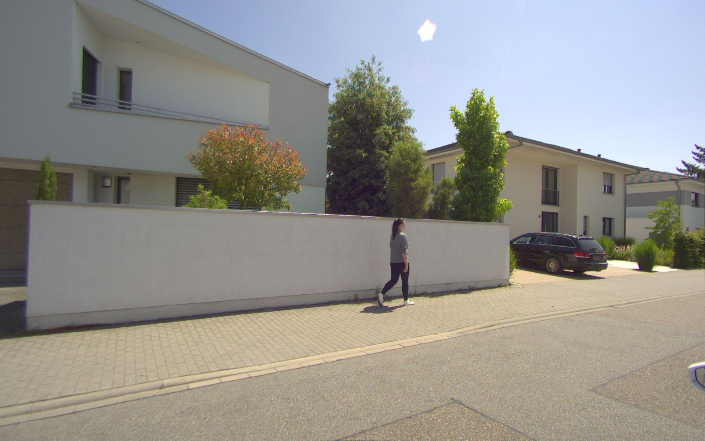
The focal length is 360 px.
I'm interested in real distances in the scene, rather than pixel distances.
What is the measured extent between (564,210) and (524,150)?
585 cm

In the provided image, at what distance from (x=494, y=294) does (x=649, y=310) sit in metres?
2.96

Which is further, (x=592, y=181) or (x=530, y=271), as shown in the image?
(x=592, y=181)

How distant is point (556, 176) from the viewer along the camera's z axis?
22.9 meters

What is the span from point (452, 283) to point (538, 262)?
6719mm

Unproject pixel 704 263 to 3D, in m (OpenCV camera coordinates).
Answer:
(19.35, 2.13, 20.01)

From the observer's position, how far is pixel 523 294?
8727mm

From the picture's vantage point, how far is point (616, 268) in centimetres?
1589

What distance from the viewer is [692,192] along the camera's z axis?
3346cm

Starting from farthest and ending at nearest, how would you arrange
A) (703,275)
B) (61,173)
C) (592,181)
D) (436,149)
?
(592,181) > (436,149) > (703,275) > (61,173)

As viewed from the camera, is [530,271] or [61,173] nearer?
[61,173]

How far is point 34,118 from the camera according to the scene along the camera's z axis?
26.9 feet

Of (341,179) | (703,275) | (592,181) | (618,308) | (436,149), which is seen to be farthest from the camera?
(592,181)

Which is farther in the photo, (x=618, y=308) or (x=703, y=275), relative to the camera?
(x=703, y=275)

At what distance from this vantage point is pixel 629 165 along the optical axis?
23946 millimetres

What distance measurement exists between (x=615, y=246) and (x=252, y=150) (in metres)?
22.3

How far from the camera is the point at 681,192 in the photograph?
1239 inches

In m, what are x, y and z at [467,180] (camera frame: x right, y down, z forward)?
(3.24, -1.17, 10.48)

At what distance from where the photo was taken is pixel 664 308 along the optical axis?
7.67 m

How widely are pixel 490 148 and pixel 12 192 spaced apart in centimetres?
1242

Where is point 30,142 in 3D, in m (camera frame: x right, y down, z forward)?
(-7.31, -1.76, 8.14)

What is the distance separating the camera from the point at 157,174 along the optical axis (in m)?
10.4

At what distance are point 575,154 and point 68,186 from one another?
2304 cm
